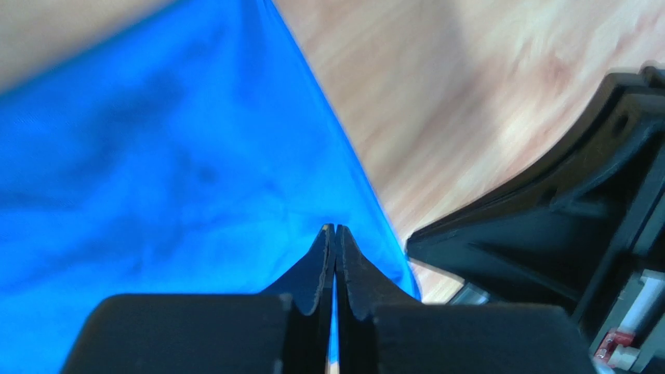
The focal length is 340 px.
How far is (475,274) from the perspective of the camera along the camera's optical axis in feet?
0.555

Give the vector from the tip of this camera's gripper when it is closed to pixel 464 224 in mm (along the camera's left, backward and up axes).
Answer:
(-60, -8, 3)

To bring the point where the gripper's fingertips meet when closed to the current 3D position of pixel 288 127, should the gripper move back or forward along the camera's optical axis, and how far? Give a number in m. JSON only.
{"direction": "forward", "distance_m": 0.033}

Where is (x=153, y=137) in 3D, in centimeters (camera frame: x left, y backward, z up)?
(8.4, -15.3, 2.4)

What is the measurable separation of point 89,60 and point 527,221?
0.189 meters

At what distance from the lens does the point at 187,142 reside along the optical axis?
0.527 ft

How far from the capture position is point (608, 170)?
0.106m

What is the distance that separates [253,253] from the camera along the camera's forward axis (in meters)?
0.197

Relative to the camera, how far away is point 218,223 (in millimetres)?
182

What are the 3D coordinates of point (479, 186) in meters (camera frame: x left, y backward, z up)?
(-0.116, -0.276, 0.003)

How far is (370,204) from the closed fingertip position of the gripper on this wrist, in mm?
80

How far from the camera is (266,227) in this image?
0.196 metres

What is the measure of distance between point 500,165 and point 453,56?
10.9 centimetres

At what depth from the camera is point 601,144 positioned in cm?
11.2

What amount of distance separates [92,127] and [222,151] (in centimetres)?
5.4

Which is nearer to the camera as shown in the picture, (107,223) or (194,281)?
(107,223)

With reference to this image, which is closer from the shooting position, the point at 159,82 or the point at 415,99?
the point at 159,82

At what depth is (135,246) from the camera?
16.6 centimetres

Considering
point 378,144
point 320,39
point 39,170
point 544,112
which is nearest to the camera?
point 39,170

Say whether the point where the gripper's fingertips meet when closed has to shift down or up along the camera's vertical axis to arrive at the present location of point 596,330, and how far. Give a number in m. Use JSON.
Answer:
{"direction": "down", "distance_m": 0.034}

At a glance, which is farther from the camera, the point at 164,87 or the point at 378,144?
the point at 378,144

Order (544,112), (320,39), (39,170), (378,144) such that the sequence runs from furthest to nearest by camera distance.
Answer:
(544,112), (378,144), (320,39), (39,170)

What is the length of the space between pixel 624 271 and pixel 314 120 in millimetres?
149

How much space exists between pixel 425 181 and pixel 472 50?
9.3cm

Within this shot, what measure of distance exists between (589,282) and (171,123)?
0.616 ft

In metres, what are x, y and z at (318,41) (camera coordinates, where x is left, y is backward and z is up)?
(0.010, -0.174, 0.077)

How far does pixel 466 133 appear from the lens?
0.248 meters
